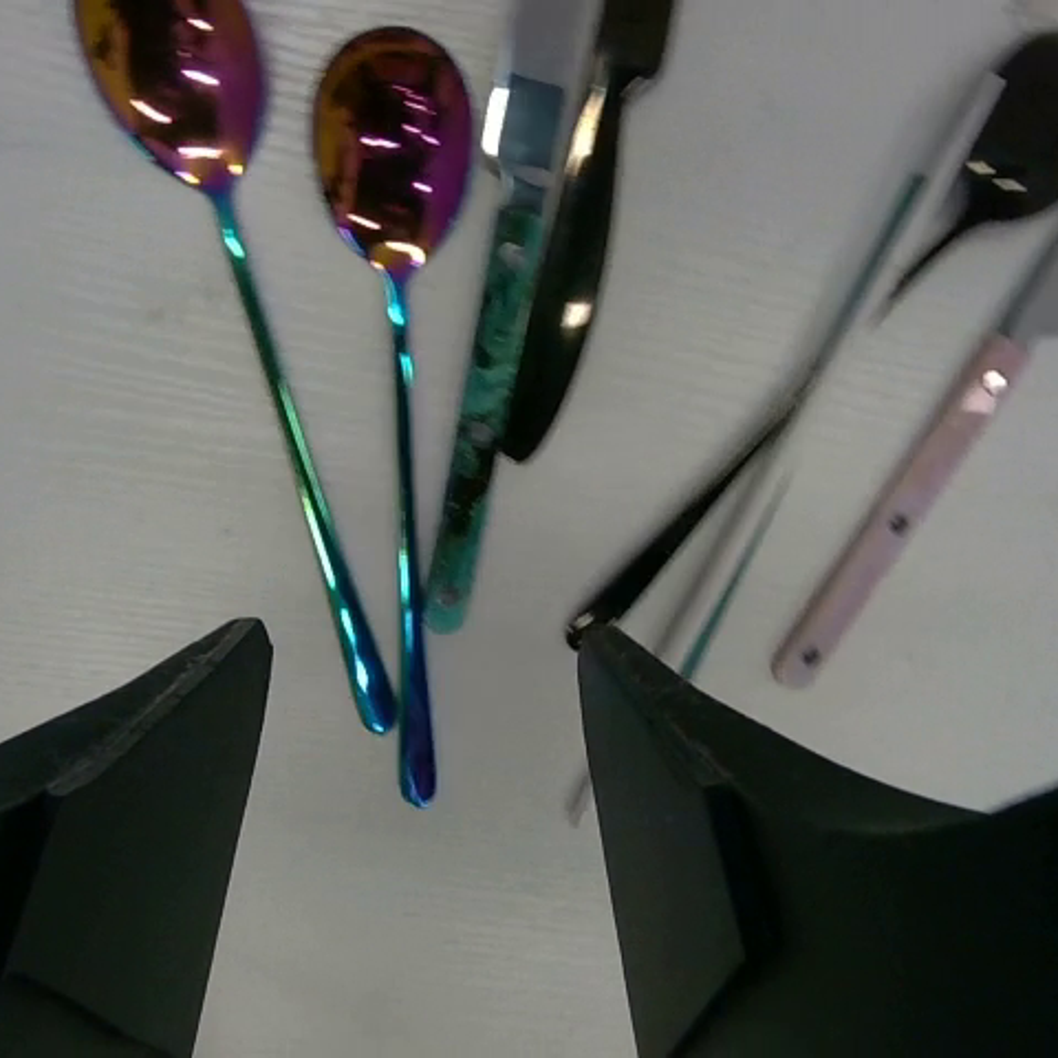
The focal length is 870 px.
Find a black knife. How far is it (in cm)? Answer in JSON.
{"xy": [631, 38], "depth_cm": 20.8}
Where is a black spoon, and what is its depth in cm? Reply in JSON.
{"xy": [1043, 133], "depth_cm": 21.6}
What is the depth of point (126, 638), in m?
0.24
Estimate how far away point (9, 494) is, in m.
0.23
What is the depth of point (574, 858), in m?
0.27
